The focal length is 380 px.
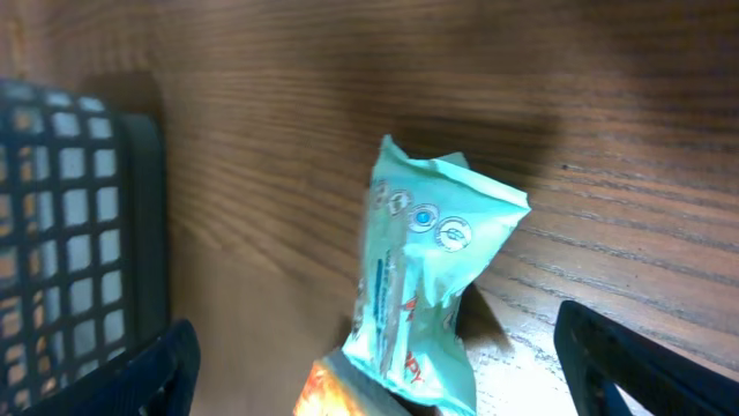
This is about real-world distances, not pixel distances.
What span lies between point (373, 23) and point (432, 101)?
5.8cm

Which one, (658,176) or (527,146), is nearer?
(658,176)

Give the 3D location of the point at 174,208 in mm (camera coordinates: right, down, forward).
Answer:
(-178, 2, 347)

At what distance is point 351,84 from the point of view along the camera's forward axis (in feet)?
0.713

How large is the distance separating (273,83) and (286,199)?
0.260ft

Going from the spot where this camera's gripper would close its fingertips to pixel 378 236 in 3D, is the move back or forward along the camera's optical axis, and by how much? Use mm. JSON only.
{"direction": "forward", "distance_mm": 79}

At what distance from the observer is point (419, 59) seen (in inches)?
7.53

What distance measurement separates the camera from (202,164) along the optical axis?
0.314 m

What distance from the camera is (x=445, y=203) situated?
0.506ft

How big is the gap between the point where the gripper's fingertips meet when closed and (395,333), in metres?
0.070

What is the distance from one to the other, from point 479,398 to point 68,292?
0.304 metres

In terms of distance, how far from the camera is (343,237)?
0.763 ft

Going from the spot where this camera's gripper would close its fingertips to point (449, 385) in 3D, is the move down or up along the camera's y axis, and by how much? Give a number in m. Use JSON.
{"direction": "down", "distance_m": 0.042}

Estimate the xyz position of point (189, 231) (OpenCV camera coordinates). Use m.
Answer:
(-0.158, 0.023, 0.335)

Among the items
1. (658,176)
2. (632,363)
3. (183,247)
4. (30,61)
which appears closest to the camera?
(632,363)

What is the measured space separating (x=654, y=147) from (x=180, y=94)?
33.4cm

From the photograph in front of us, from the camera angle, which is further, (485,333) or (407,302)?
(485,333)

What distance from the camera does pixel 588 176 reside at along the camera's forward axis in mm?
154

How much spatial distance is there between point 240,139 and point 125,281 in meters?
0.169

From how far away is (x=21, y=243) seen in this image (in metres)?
0.257

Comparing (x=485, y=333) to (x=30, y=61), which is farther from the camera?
(x=30, y=61)

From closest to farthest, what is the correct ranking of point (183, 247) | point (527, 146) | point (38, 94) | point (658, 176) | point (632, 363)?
1. point (632, 363)
2. point (658, 176)
3. point (527, 146)
4. point (38, 94)
5. point (183, 247)

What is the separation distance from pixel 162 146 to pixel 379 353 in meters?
0.291

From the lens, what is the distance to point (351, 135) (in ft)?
0.725

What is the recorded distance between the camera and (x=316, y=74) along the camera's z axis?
23.2 cm

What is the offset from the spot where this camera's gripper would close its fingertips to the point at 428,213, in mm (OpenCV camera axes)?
(26, -32, 61)

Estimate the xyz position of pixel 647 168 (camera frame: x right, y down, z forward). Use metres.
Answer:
(0.108, -0.015, 0.142)
